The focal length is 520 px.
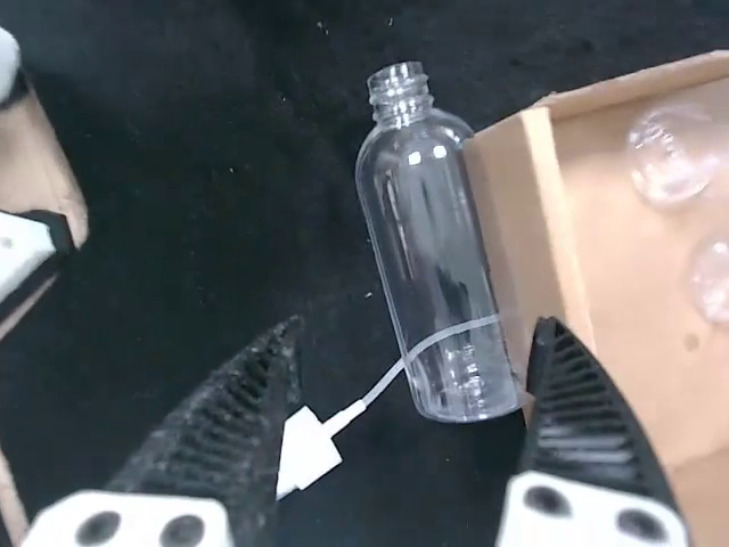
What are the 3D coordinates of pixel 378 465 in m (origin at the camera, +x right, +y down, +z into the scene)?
(0.008, 0.074, 0.194)

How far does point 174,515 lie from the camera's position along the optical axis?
7.5cm

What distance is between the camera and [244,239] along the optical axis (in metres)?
0.18

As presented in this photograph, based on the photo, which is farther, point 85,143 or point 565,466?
point 85,143

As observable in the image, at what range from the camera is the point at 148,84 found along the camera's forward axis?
173 mm

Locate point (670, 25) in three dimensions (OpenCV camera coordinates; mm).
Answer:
(118, -91, 195)

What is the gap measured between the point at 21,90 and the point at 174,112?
48 mm

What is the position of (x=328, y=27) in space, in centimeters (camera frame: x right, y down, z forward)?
(-1.0, -8.3, 18.0)

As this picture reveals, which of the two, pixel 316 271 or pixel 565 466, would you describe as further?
pixel 316 271

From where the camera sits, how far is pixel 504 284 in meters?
0.18

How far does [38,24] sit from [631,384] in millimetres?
249

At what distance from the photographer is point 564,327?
0.397 ft

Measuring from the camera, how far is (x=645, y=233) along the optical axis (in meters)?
0.20

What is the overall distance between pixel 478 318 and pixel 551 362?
78 mm

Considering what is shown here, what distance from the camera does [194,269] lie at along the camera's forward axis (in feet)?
0.59

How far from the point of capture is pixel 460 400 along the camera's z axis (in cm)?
18.7

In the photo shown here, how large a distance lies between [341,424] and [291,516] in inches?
1.51

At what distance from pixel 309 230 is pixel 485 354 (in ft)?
0.26

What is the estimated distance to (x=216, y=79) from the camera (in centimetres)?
17.6

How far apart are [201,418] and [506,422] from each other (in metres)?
0.14

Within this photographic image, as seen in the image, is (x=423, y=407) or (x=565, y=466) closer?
(x=565, y=466)
